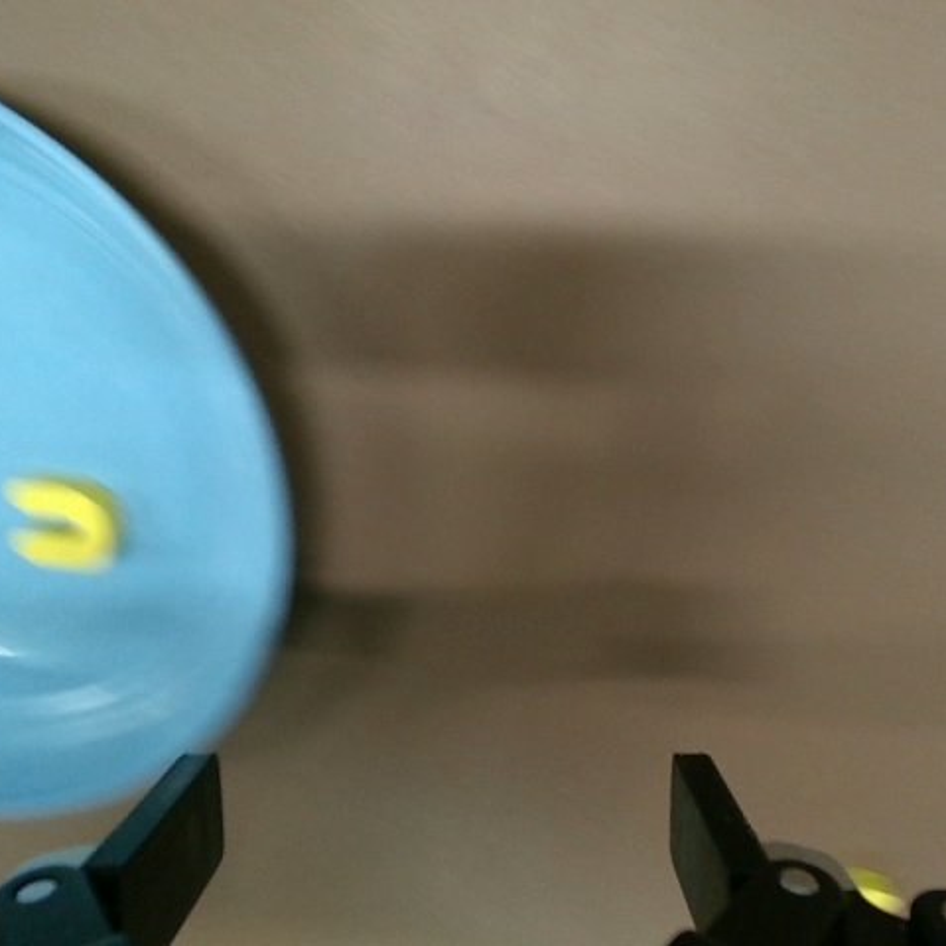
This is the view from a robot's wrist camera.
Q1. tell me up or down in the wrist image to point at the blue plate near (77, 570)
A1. up

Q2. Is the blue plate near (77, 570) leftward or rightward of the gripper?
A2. left

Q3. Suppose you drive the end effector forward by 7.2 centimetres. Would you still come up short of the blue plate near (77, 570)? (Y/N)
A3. N.

